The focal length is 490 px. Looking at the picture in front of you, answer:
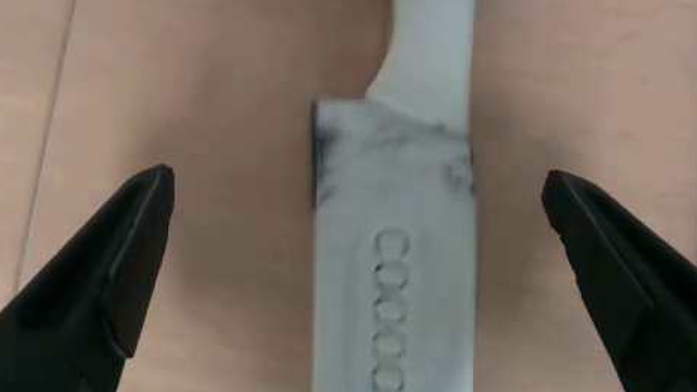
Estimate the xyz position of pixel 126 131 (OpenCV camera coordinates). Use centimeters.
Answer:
(-6.7, -2.0, 14.6)

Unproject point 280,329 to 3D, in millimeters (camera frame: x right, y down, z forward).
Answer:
(-19, 38, 138)

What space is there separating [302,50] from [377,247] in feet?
0.22

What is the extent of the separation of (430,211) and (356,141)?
0.03 metres

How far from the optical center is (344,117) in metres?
0.13

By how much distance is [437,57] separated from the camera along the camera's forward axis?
0.439ft

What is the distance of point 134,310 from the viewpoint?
0.319ft

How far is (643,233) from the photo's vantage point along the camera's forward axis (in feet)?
0.32

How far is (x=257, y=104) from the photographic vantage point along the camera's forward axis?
0.15 m

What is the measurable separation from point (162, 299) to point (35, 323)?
0.207 feet

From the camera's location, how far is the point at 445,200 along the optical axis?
132mm

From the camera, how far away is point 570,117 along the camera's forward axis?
5.86 inches

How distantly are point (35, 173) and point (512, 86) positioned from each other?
0.15 meters

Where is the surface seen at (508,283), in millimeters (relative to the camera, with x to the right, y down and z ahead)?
(45, 25, 141)

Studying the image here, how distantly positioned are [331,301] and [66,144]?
93 millimetres

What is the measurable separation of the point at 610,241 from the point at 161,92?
126 millimetres

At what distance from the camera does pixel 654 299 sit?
0.284 ft

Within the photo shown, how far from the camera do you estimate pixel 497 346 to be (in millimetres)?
139
